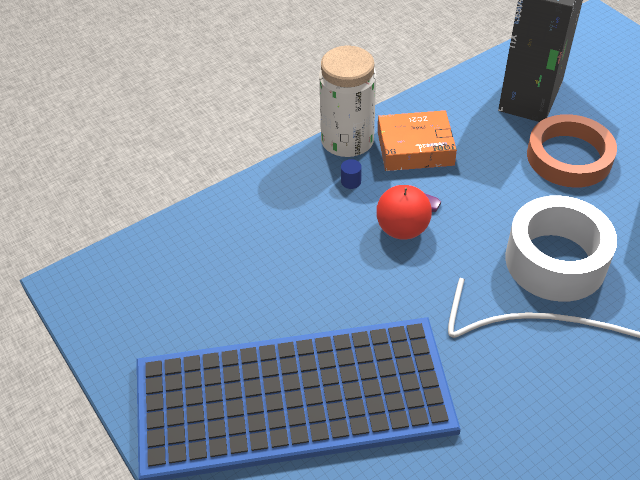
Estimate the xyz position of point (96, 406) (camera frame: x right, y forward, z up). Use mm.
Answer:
(-220, 836, -164)

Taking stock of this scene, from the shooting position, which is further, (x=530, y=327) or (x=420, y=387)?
(x=530, y=327)

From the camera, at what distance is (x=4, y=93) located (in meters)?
2.355

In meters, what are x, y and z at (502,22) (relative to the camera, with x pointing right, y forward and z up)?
(0.540, 2.511, 0.643)

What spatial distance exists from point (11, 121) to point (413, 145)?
1.584m

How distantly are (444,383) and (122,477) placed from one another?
98.7cm

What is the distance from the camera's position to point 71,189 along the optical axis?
6.929 feet

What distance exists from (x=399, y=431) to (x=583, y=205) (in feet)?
1.086

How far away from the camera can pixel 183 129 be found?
2244 mm

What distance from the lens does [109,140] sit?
2223 millimetres

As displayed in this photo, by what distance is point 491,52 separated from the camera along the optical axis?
1177 mm

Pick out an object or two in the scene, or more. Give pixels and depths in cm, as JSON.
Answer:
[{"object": "keyboard", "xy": [290, 399], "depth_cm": 81.7}]

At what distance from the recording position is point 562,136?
1066mm

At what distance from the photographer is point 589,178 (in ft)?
3.280

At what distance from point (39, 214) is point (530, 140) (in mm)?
1394

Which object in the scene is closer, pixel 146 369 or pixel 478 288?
pixel 146 369

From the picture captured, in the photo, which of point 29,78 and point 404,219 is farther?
point 29,78

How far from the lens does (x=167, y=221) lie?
99.0 centimetres
